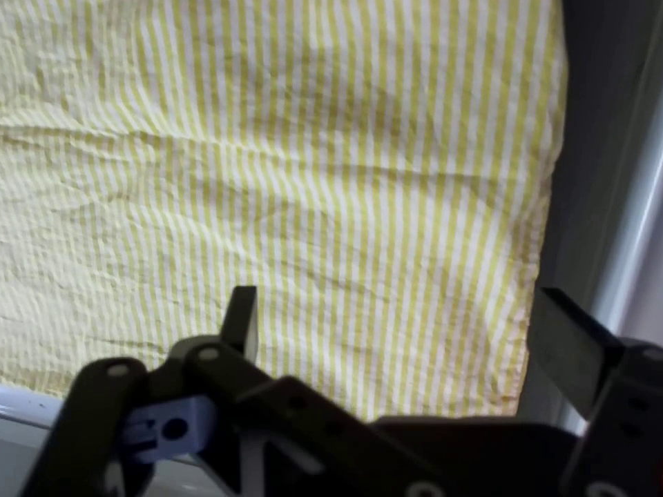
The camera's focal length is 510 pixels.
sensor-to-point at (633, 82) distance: 26.2 centimeters
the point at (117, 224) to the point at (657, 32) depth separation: 8.2 centimeters
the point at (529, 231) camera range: 26.3 centimeters
